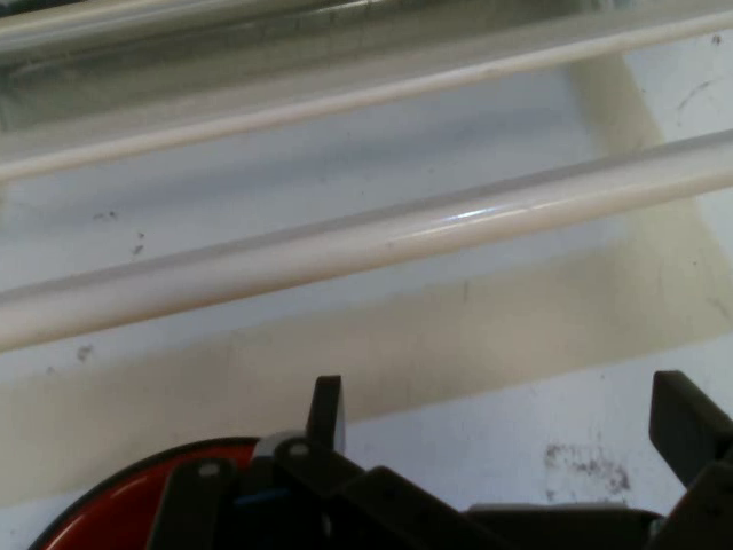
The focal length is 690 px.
What's the camera depth reading for the red bowl at pixel (109, 511) (mm)? Return JSON.
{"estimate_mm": 231}
i need the depth for the point at (353, 423)
Give it in mm. Return JSON.
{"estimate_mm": 308}
Say the depth of the point at (714, 159). Give it in mm. Return JSON.
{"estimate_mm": 210}
What's nearer the camera in this picture, the point at (52, 288) or the point at (50, 434)? Return JSON.
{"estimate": "point at (52, 288)"}
depth from camera for the point at (48, 108)
Give it in mm. Return JSON.
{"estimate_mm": 424}
Camera distance of the point at (338, 22) (mm)? Return JSON.
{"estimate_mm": 435}
Between the point at (48, 108) and the red bowl at pixel (109, 511), what's the distance (mm)? Return JSON.
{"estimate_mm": 285}
How far away from the viewer does the point at (110, 393) sit (mm)? Return JSON.
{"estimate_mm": 326}
